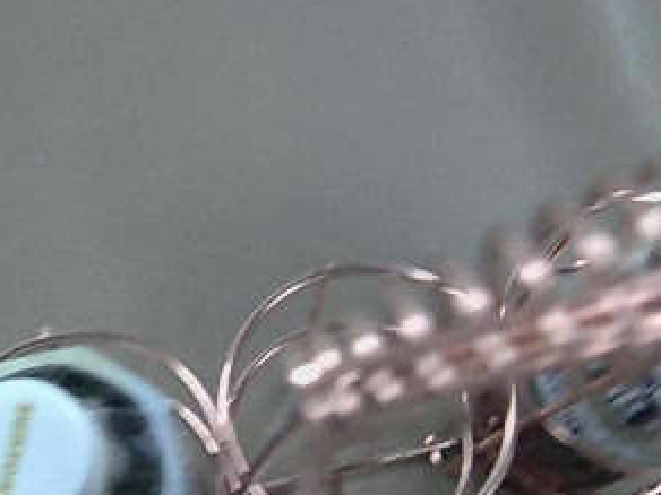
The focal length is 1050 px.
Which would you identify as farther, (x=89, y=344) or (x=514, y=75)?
(x=514, y=75)

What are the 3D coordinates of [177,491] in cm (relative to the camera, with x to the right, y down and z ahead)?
(-3.7, 6.0, 25.2)

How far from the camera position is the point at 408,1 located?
51.1 centimetres

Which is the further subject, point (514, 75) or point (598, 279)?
point (514, 75)

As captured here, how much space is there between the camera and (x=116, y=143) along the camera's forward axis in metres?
0.466

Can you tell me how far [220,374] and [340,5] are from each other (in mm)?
188

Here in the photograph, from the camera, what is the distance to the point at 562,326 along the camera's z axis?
0.588 feet

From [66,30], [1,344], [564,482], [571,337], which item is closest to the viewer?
[571,337]

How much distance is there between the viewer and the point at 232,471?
1.346 ft

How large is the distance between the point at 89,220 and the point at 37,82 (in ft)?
0.240

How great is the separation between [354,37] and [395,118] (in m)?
0.046

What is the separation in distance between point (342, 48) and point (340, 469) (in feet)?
0.643

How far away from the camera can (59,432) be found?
0.701 feet

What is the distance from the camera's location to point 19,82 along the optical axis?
0.473 metres

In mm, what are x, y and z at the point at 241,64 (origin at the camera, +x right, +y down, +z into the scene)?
(-41, -83, 488)

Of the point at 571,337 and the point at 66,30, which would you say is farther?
the point at 66,30

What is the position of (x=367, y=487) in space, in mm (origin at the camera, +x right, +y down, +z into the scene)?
(15, 95, 415)

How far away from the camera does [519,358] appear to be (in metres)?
0.176

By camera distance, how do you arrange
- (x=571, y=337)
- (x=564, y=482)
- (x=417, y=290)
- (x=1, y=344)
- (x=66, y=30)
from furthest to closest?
(x=66, y=30), (x=417, y=290), (x=1, y=344), (x=564, y=482), (x=571, y=337)

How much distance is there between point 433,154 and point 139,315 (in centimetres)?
14.9

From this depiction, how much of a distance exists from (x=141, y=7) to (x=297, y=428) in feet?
0.693

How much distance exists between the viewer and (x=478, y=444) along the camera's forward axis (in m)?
0.396

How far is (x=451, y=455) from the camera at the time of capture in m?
0.423
